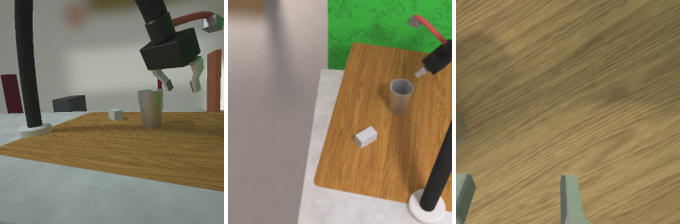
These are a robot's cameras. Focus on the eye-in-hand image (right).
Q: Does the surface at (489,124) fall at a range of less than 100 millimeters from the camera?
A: No.
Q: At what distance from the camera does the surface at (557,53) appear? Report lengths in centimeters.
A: 20.5
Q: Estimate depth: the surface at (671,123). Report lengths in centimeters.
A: 22.8
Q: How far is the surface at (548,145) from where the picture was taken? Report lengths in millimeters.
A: 224
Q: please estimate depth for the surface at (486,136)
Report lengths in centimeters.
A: 21.8
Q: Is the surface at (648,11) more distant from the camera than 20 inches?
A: No.
